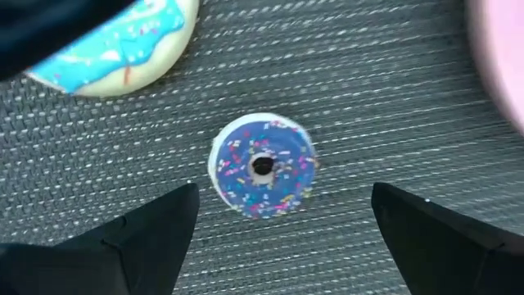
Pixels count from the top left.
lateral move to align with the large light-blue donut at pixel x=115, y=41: 6 centimeters to the left
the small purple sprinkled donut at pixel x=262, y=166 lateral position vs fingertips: 1 centimeter to the left
